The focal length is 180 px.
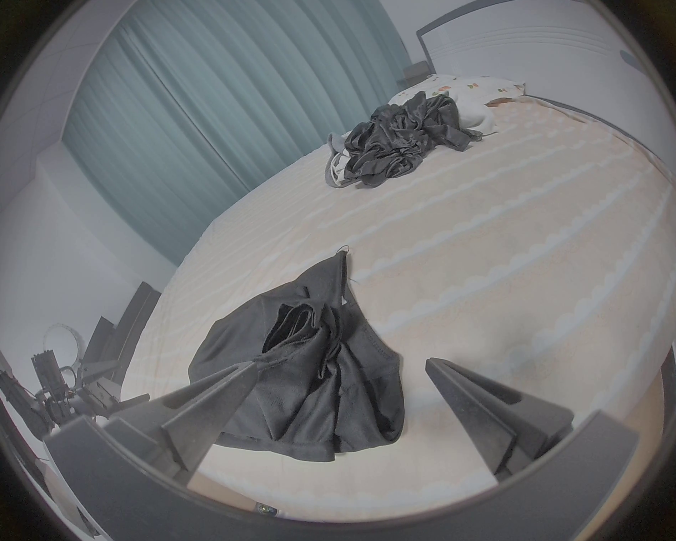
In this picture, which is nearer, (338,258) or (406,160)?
(338,258)

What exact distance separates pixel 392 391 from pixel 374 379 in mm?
18

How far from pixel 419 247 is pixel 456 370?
0.541 feet

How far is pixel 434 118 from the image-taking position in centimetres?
31.9

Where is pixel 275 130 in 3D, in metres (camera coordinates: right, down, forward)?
(-0.484, -1.091, 1.195)

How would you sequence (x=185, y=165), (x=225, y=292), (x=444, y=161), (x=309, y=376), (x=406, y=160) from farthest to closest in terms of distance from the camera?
1. (x=185, y=165)
2. (x=225, y=292)
3. (x=406, y=160)
4. (x=444, y=161)
5. (x=309, y=376)

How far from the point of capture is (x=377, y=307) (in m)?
0.192

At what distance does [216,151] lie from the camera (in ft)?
4.012

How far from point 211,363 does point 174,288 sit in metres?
0.811

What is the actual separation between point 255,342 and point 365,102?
5.420ft

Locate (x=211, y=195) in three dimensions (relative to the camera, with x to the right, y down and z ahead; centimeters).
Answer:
(-121.2, -72.0, 149.9)

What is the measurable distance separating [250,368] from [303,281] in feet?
0.553

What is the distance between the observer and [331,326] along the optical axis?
0.182 m

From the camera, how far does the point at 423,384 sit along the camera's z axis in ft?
0.411

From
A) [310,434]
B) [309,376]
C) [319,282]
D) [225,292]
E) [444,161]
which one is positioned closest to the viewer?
[310,434]

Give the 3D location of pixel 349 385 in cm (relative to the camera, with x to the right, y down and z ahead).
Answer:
(1.0, 9.7, 14.2)

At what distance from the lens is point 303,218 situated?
16.61 inches

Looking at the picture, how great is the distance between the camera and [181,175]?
1.294 meters

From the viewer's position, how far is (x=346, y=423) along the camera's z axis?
0.119 m

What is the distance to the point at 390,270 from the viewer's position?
0.214 metres

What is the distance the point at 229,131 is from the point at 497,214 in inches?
69.51

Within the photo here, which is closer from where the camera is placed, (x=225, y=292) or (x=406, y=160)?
(x=406, y=160)

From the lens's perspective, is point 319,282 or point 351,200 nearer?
point 319,282
